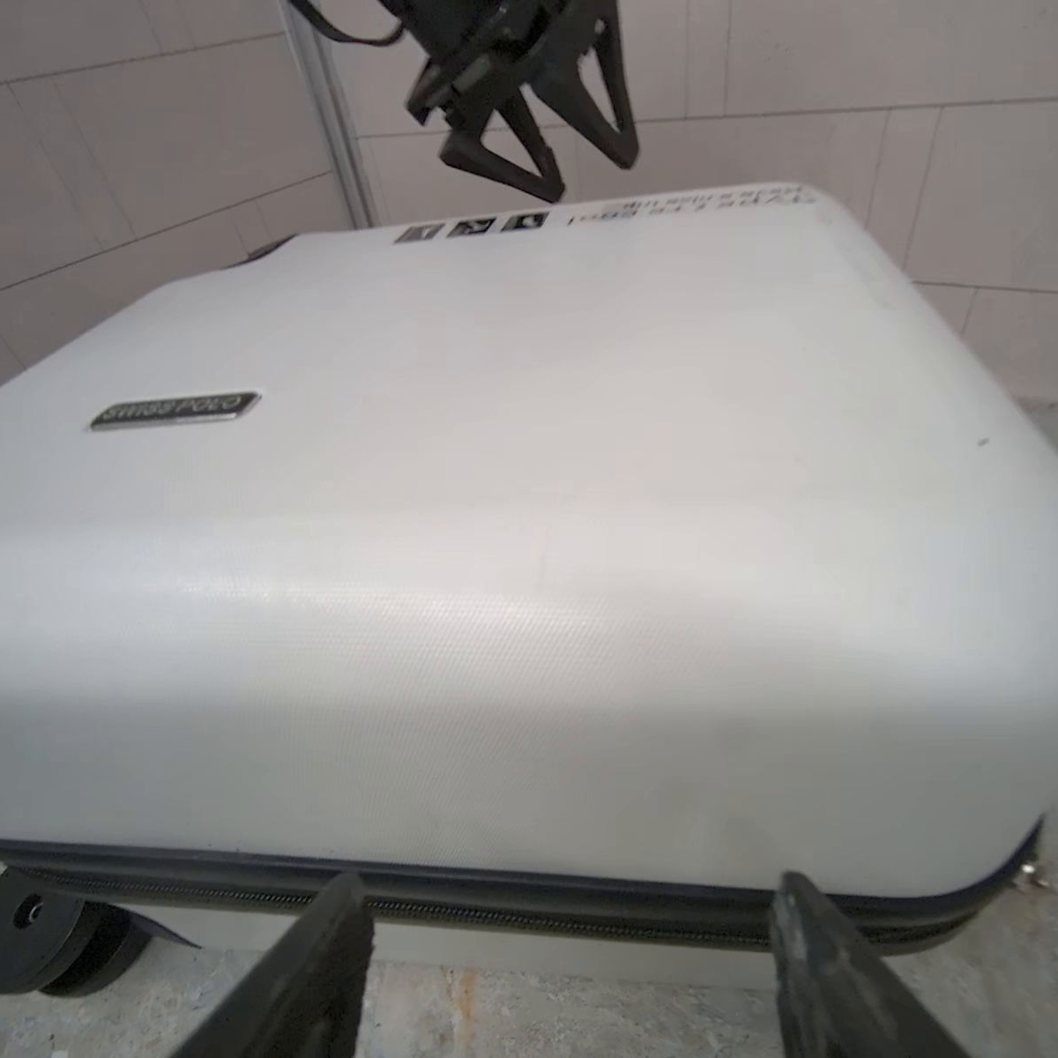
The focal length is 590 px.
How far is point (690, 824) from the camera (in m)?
0.13
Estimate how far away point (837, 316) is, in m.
0.18
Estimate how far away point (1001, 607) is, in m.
0.11
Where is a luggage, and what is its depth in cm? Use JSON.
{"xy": [543, 563], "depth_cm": 11.9}
